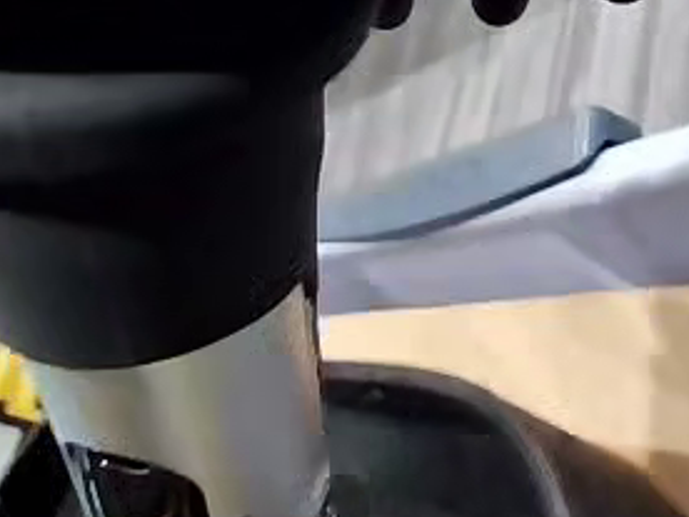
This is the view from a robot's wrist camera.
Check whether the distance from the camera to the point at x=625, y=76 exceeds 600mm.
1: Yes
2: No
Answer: 1
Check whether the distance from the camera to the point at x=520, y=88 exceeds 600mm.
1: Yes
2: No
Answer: 1
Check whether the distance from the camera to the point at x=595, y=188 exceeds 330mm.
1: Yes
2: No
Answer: 2
